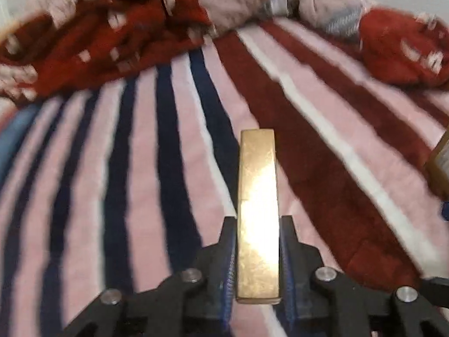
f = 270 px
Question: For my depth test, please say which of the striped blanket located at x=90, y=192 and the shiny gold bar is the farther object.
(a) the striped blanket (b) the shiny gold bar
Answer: a

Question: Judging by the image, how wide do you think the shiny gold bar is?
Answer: 1.7cm

